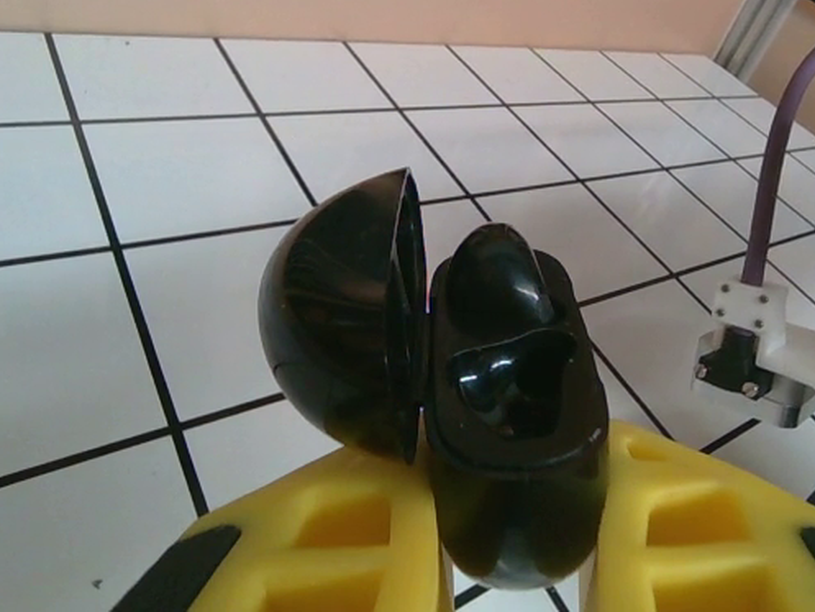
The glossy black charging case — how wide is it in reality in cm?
5 centimeters

